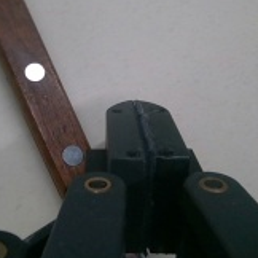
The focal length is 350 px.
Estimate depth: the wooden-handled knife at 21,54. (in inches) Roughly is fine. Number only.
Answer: 4
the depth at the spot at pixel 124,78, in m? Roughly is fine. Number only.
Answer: 0.12
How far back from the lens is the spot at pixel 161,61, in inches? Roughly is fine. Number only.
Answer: 5
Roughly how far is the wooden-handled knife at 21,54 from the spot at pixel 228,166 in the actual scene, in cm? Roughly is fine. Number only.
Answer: 8
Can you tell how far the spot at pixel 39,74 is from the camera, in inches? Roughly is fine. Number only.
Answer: 4
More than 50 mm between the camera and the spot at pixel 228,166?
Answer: Yes.
